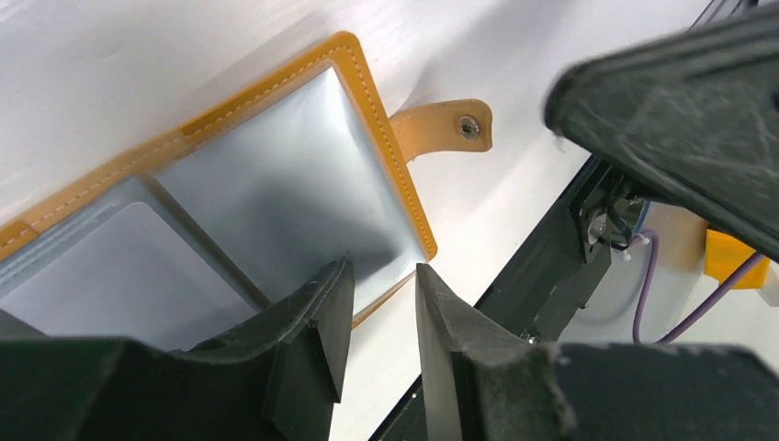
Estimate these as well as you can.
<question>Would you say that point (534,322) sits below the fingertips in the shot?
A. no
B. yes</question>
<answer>B</answer>
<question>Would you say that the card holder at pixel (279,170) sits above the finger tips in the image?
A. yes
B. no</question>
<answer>A</answer>
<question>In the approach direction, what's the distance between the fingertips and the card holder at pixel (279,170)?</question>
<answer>1.3 cm.</answer>
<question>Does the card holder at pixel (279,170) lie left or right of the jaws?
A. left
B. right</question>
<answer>A</answer>
